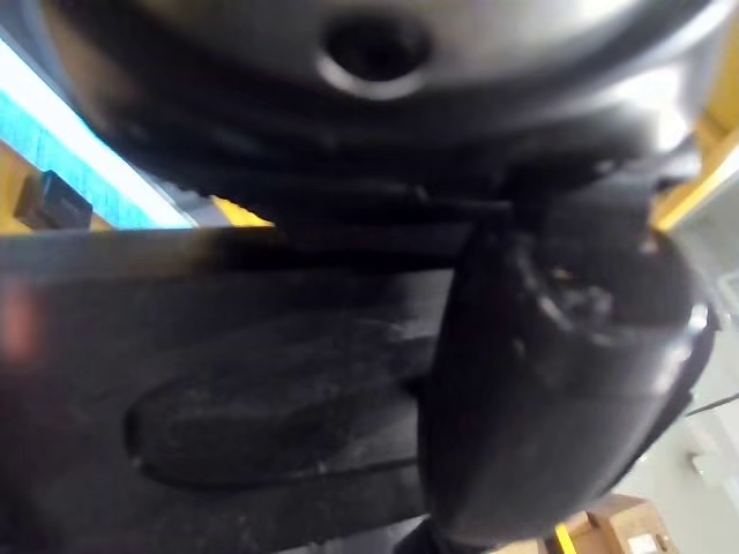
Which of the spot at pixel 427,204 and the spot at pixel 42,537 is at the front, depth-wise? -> The spot at pixel 427,204.
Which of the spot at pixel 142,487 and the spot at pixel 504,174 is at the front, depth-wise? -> The spot at pixel 504,174.
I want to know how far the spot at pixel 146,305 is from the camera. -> 2.7 in.
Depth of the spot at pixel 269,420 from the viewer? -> 3.3 in.
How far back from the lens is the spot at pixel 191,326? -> 2.8 in.
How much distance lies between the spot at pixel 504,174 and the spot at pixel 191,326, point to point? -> 2.6 in.
